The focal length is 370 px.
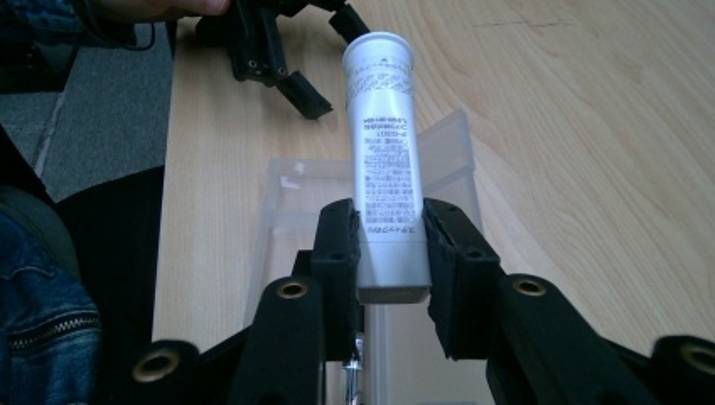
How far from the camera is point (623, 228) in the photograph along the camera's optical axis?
0.257m

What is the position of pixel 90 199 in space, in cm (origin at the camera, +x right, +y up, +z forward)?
(-25.6, 0.2, 34.9)

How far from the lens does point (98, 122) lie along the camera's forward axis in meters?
0.938

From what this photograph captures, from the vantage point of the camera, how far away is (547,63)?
13.31 inches

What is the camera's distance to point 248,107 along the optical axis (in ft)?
0.969

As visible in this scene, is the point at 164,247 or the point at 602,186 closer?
the point at 164,247

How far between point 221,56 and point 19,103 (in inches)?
39.57

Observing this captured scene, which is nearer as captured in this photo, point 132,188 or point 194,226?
point 194,226

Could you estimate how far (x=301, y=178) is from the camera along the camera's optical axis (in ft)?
0.865

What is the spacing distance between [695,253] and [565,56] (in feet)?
0.659

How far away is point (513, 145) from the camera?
0.943ft

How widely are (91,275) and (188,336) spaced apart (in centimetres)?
15.6

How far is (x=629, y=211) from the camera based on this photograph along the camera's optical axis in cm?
26.4

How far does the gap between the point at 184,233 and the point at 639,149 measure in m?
0.351

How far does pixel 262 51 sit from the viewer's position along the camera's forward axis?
0.821 feet

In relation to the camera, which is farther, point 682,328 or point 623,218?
point 623,218

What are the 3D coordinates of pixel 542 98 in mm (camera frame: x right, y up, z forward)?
(160, 89, 316)
